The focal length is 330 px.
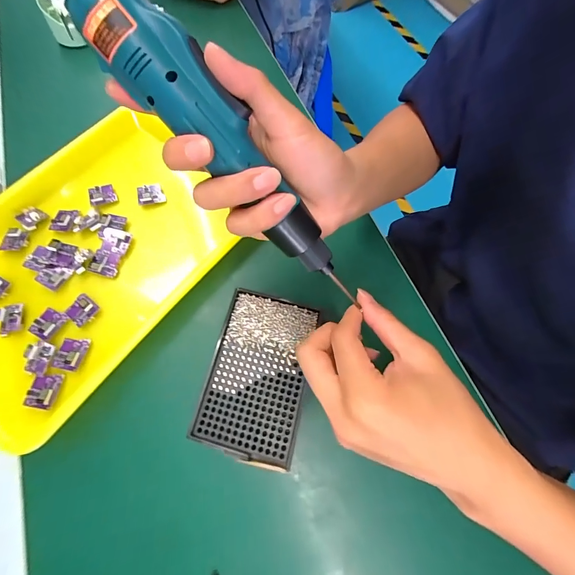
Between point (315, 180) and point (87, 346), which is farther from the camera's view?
point (87, 346)

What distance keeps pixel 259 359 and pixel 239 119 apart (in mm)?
208

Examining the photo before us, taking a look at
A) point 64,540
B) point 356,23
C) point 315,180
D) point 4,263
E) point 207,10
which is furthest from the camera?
point 356,23

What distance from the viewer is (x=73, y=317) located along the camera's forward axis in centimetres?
32.4

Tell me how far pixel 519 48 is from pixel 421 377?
0.23 metres

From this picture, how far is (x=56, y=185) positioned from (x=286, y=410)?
1.180 ft

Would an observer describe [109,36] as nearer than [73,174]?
Yes

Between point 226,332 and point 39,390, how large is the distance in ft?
0.57

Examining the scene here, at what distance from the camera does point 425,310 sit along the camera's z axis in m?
0.33

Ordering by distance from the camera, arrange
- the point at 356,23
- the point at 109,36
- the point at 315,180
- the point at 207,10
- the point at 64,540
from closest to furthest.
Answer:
the point at 109,36 < the point at 315,180 < the point at 64,540 < the point at 207,10 < the point at 356,23

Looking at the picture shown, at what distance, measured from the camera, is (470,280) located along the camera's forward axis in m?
0.39

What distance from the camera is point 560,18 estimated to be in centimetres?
19.2

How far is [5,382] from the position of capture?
0.31 m

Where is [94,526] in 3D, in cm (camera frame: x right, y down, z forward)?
(-16.2, 19.7, 29.2)

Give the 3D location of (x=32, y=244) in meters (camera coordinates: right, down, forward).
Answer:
(-0.286, -0.051, 0.355)

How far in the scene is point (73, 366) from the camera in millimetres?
305

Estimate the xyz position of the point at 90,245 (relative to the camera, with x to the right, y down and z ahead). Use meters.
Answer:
(-0.220, -0.050, 0.354)

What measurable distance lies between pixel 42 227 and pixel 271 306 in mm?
281

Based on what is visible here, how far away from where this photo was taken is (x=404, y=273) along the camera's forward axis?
0.35 m

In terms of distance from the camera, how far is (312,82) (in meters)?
0.88

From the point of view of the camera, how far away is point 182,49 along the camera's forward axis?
0.503ft

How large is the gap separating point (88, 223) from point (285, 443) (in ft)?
1.00
